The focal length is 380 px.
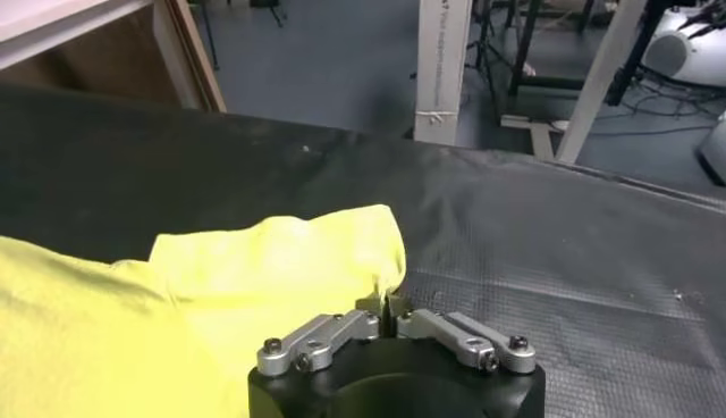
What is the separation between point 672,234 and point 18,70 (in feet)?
3.328

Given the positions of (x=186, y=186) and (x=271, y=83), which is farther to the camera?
(x=271, y=83)

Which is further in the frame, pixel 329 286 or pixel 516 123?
pixel 516 123

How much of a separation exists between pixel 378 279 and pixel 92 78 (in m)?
0.962

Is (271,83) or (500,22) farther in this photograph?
(500,22)

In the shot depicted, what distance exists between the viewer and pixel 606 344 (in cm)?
20.7

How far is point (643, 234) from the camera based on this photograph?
260mm

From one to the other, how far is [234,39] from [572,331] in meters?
3.015

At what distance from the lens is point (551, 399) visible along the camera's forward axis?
7.45 inches

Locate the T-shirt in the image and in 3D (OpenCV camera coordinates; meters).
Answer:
(228, 284), at (-0.091, 0.045, 0.248)

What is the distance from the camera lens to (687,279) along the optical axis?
0.769 ft

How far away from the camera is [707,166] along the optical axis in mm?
1550

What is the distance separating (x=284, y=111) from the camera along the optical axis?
1.968m

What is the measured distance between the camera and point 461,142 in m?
1.706

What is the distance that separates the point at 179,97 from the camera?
1.081 m

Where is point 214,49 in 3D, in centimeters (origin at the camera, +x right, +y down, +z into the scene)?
(-104.6, -116.0, 258.8)

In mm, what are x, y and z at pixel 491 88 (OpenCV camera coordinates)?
(667, -672, 1958)

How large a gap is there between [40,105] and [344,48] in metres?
2.331
